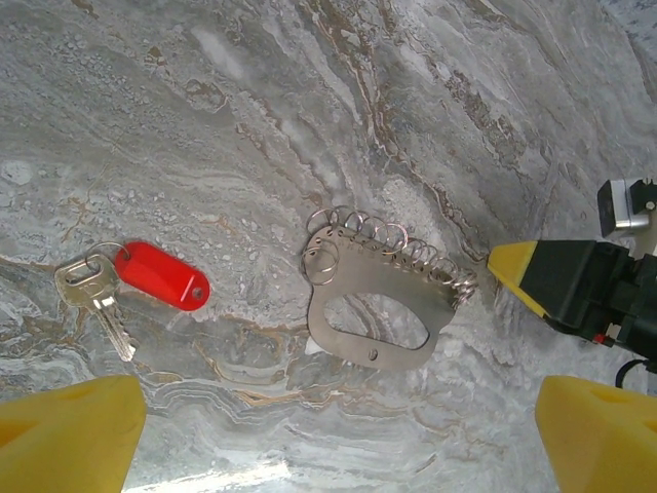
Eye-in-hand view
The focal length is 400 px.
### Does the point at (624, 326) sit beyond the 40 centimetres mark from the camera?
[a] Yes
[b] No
b

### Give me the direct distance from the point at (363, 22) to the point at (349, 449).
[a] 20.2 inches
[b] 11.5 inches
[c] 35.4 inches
b

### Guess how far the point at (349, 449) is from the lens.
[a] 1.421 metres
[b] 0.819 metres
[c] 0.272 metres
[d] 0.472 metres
c

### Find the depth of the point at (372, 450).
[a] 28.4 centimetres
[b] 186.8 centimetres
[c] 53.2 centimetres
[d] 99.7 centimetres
a

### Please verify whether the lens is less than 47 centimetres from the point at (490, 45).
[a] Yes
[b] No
a

